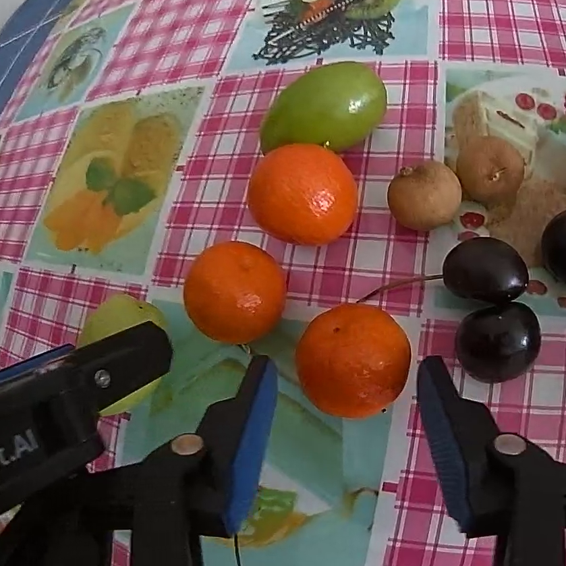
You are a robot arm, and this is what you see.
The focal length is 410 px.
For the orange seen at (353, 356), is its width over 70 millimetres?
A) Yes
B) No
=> B
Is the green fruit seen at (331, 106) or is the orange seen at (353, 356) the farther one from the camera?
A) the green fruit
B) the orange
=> A
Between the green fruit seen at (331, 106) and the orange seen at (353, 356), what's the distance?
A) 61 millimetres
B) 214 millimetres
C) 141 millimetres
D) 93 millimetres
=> D
